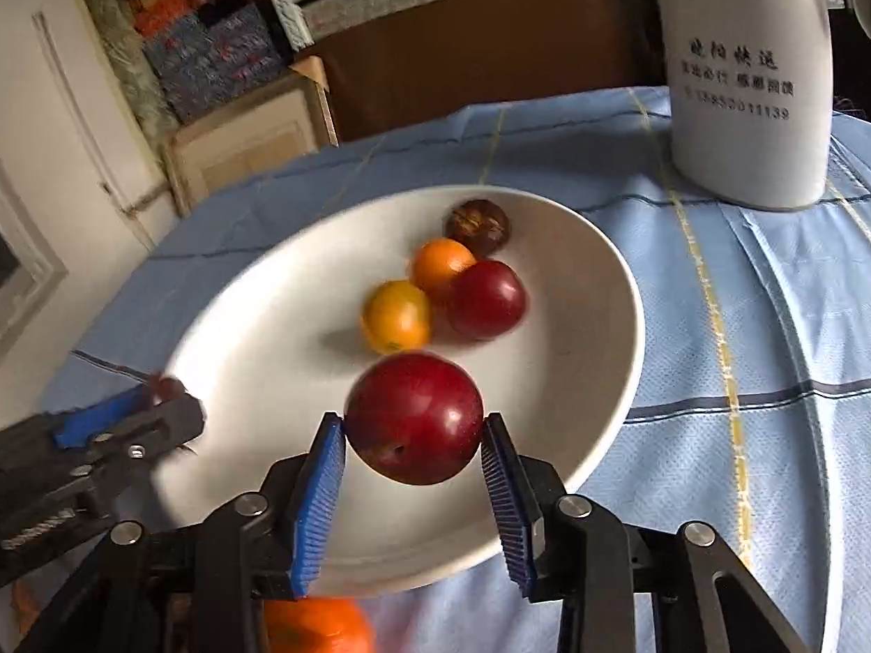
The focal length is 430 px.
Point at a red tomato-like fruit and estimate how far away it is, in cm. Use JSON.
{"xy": [415, 409], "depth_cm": 11.1}
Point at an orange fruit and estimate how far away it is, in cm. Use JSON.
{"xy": [396, 311], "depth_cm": 20.4}
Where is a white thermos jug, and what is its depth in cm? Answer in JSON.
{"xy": [737, 154], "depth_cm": 21.1}
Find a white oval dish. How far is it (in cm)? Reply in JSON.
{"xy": [272, 356], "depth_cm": 26.0}
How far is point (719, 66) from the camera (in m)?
0.182
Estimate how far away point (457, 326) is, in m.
0.202
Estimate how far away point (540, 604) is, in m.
0.122
